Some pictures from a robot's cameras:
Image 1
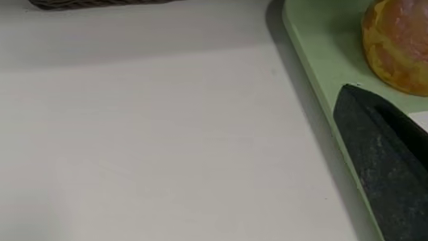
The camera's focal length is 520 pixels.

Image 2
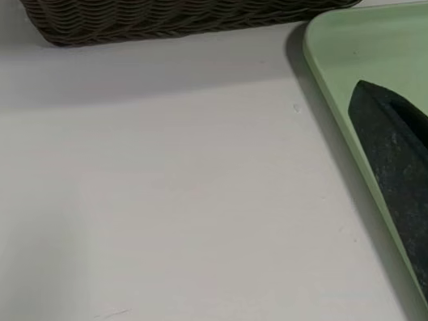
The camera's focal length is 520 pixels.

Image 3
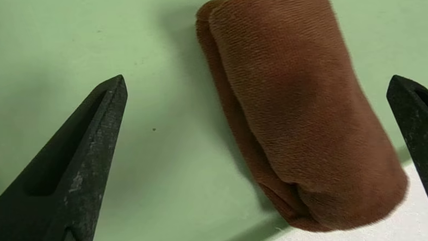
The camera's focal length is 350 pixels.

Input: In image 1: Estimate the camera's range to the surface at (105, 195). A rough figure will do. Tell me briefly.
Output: The distance from the camera to the surface at (105, 195) is 0.27 m.
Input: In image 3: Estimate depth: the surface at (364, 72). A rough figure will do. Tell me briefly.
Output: Looking through the camera, the surface at (364, 72) is about 0.23 m away.
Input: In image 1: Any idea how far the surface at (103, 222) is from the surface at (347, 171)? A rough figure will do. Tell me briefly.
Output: A string stretched from the surface at (103, 222) to the surface at (347, 171) would measure 0.14 m.
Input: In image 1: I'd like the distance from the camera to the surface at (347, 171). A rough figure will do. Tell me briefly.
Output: The surface at (347, 171) appears at a camera distance of 0.32 m.
